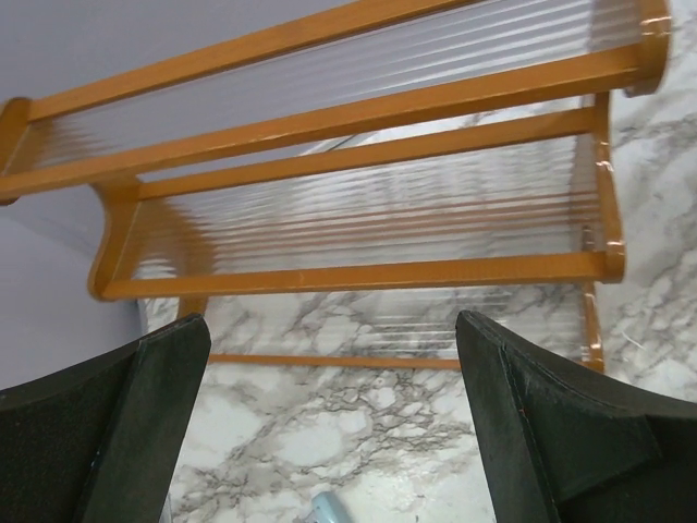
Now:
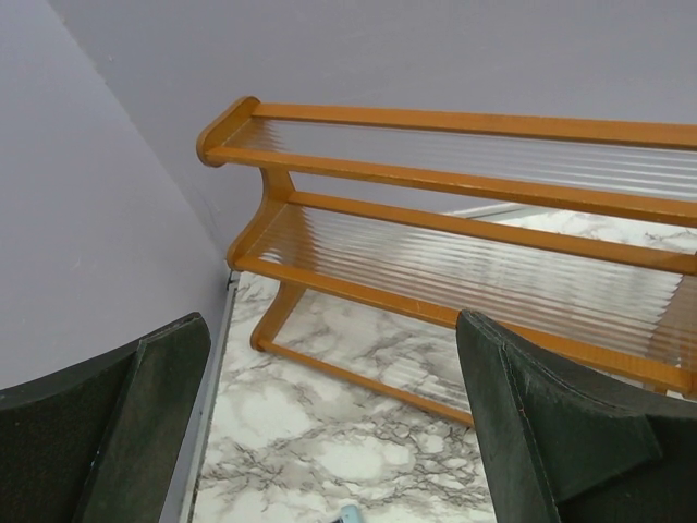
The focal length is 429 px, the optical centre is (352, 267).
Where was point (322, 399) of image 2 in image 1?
[264, 390]
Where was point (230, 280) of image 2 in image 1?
hidden
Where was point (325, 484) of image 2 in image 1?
[292, 477]
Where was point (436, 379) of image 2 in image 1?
[369, 328]
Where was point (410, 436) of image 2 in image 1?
[360, 398]
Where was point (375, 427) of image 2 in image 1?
[324, 401]
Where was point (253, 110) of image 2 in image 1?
[26, 115]
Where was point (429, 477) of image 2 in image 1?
[390, 433]
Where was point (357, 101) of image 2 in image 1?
[165, 51]
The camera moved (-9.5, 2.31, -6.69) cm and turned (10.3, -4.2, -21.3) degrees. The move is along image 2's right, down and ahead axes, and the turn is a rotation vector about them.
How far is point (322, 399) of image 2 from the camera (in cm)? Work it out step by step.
In image 1: (264, 390)
Lens distortion: small
Corrected for the turn = (264, 390) rotated by (-10.3, 4.2, 21.3) degrees = (236, 436)
Disparity in x = 236 - 322 = -86 px
Pixels from centre = 236 - 352 = -116 px
Depth = (focal length * move right - pixels from centre * move ahead) / disparity = (429 * (-9.5) - (-116) * (-6.69)) / (-86) = (-4075.5 - 776.04) / (-86) = -4851.54 / (-86) = 56.4 cm
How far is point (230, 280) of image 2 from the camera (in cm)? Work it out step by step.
In image 1: hidden, so can't triangulate
Depth by eye ~ 77.5 cm
